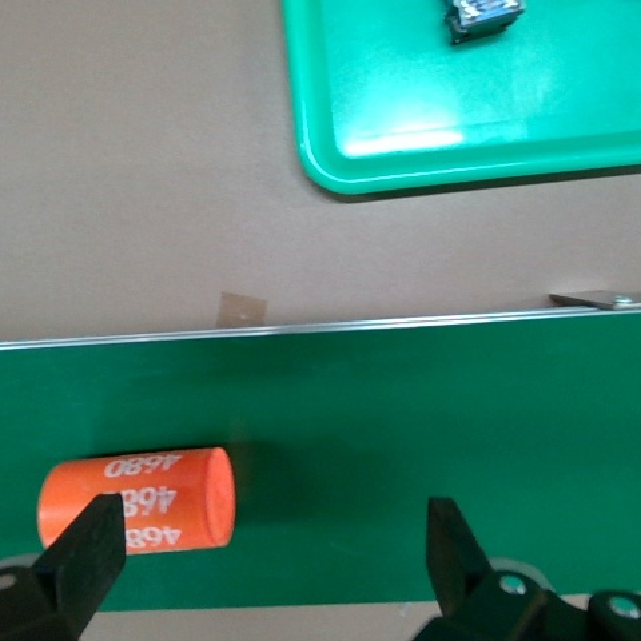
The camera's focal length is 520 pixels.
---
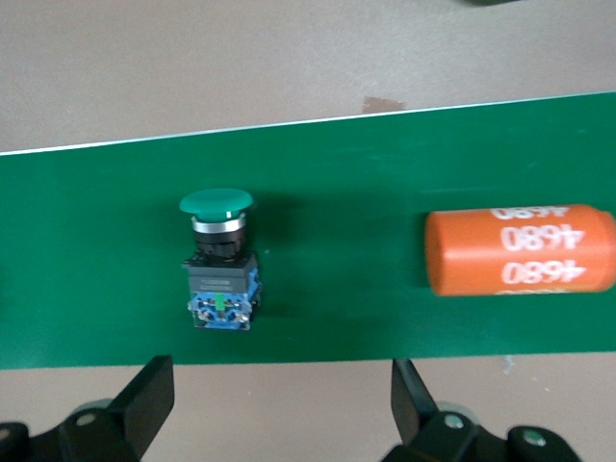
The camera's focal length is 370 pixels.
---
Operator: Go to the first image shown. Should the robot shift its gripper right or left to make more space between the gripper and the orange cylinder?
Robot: right
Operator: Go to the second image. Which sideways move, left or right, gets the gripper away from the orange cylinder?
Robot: left
